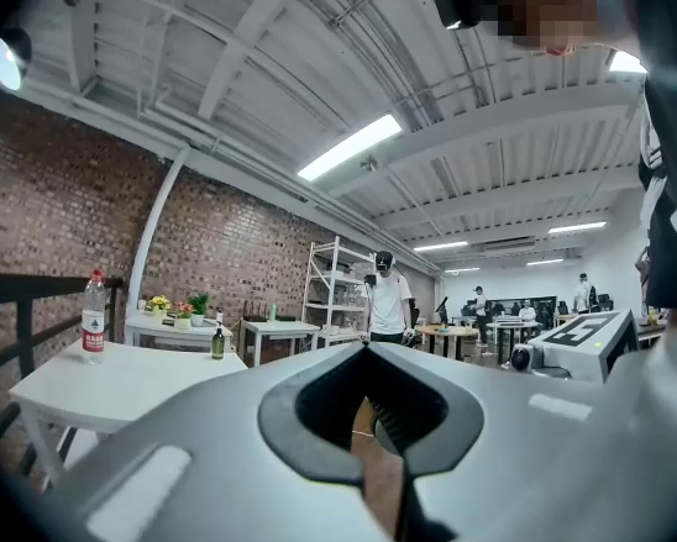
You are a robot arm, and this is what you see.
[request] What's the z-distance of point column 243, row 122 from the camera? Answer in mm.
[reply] About 1564 mm
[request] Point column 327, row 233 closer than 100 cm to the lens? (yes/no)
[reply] No
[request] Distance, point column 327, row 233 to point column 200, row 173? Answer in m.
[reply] About 1.565 m
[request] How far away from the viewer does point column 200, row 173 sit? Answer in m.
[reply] About 1.400 m
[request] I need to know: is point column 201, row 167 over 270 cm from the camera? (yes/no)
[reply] No
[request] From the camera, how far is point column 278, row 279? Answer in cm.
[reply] About 195.9 cm
